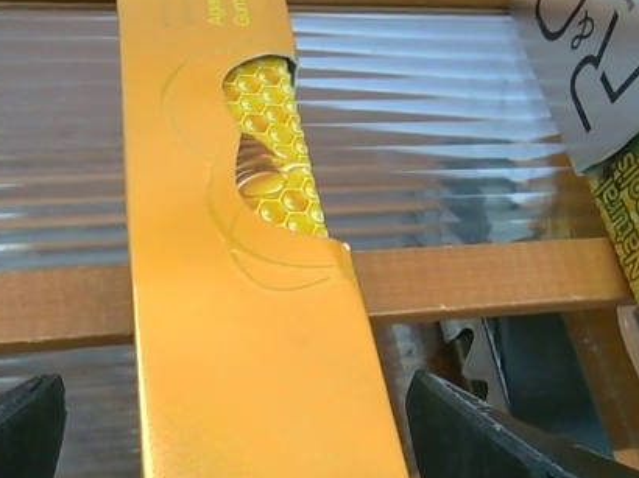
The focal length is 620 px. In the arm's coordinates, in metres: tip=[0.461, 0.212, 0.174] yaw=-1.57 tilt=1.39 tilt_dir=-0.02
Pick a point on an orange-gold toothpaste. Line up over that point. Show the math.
Orange-gold toothpaste: at (251, 290)
Spot straight below the gripper: (234, 386)
Error right in the picture ≈ -0.003 m
Error up in the picture ≈ -0.003 m
Picture right, in the arm's axes = (cos(yaw), sin(yaw)) = (cos(-1.57), sin(-1.57)) = (0.001, -1.000)
Picture up, in the arm's axes = (-sin(yaw), cos(yaw)) = (1.000, 0.001)
Move = error right · picture right + error up · picture up = -0.003 · (0.001, -1.000) + (-0.003) · (1.000, 0.001) = (-0.003, 0.003) m
Goal = tip + move = (0.461, 0.212) + (-0.003, 0.003) = (0.458, 0.215) m
Length of the move = √((-0.003)² + 0.003²) = 0.004 m
Lined up before the move (within 0.02 m)? 0.004 < 0.02, so yes
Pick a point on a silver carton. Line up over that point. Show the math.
Silver carton: at (617, 101)
Spot straight below the gripper: (234, 386)
Error right in the picture ≈ 0.108 m
Error up in the picture ≈ 0.081 m
Picture right, in the arm's axes = (cos(yaw), sin(yaw)) = (cos(-1.57), sin(-1.57)) = (0.001, -1.000)
Picture up, in the arm's axes = (-sin(yaw), cos(yaw)) = (1.000, 0.001)
Move = error right · picture right + error up · picture up = 0.108 · (0.001, -1.000) + 0.081 · (1.000, 0.001) = (0.081, -0.108) m
Goal = tip + move = (0.461, 0.212) + (0.081, -0.108) = (0.542, 0.104) m
Length of the move = √(0.081² + (-0.108)²) = 0.135 m
Lined up before the move (within 0.02 m)? 0.135 ≥ 0.02, so no
